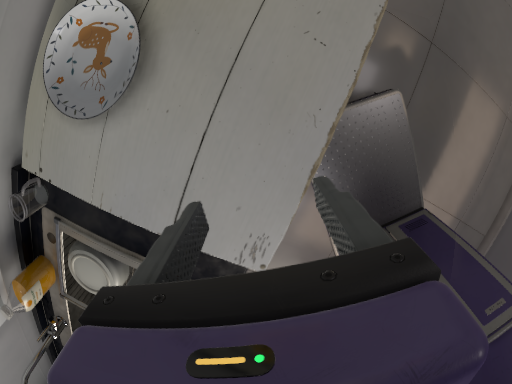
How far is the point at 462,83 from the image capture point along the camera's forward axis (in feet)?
3.395

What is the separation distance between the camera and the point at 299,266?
2.84 inches

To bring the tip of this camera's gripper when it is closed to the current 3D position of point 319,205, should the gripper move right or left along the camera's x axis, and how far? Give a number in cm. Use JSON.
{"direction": "right", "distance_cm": 4.0}

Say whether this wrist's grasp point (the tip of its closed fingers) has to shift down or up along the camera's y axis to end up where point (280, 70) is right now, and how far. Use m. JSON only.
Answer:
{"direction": "up", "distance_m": 0.184}

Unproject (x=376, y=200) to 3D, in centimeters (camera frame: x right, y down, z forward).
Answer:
(55.0, 3.9, 108.3)

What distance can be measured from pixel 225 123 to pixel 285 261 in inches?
46.71

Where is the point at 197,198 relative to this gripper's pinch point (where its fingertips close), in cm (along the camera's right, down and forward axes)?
(-9.8, 0.1, 22.5)

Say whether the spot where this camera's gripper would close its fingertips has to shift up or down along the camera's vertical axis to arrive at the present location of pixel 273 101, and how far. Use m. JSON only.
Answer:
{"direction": "up", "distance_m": 0.141}

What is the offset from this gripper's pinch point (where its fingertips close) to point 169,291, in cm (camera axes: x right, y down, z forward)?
(-2.9, 2.2, -11.3)

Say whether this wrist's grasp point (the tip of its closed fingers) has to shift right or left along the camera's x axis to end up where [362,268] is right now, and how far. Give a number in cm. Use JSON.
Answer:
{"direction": "right", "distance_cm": 2.7}

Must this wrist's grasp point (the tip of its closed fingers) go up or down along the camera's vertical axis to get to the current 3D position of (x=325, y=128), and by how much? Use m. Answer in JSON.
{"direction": "up", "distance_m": 0.105}

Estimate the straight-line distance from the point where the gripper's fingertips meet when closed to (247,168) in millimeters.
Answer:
212

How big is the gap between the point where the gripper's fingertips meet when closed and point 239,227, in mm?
249

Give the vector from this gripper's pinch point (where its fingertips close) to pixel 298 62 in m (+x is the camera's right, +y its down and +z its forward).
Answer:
(0.059, -0.197, 0.150)

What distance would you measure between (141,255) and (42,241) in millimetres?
336

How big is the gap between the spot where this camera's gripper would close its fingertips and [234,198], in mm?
227

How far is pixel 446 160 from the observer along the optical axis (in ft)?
3.925

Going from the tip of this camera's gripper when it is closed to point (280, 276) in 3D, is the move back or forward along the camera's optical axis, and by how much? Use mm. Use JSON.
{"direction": "back", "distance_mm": 116}

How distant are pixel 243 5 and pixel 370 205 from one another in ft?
3.319

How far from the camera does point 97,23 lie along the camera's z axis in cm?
29.8
